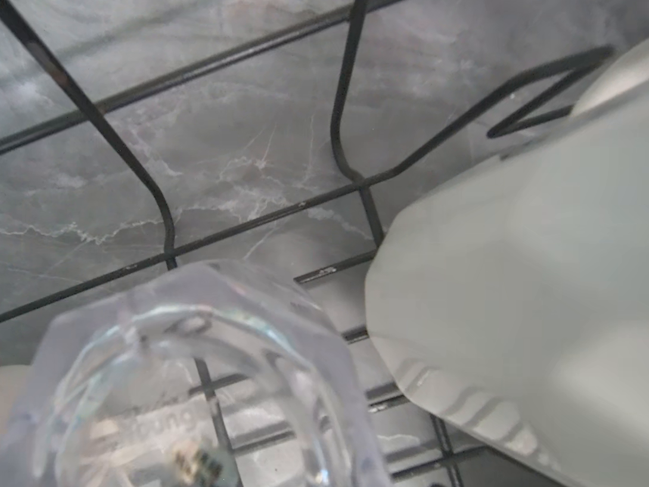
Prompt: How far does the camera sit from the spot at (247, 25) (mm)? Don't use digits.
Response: One hundred eighty-three millimetres

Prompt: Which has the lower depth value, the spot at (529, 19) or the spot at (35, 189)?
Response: The spot at (35, 189)

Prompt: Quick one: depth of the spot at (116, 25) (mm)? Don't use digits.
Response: One hundred seventy-four millimetres

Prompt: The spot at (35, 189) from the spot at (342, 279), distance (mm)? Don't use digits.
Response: One hundred forty-three millimetres

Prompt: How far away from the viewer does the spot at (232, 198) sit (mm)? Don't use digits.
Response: One hundred seventy-three millimetres

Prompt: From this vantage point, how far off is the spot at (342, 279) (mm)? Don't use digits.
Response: One hundred seventy-six millimetres

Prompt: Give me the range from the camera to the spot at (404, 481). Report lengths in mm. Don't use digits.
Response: One hundred seventy millimetres

